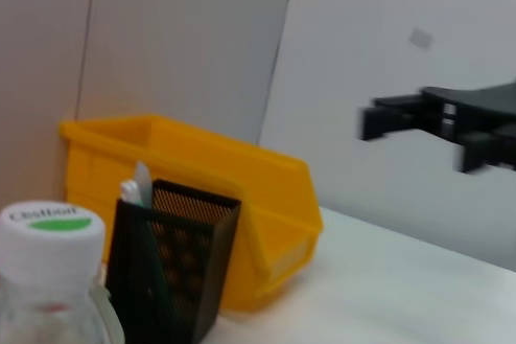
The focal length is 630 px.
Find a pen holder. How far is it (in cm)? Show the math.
Position in the image: (170, 249)
Opposite edges: (110, 257), (224, 282)
Size in pixels = sqrt((224 - 110)^2 + (282 - 257)^2) = 117 px
Physical size ≈ 8.9 cm
Depth = focal length * physical size / size in pixels = 630 * 8.9 / 117 = 47.9 cm
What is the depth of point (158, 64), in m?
0.662
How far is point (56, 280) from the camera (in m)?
0.192
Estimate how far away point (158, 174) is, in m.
0.535
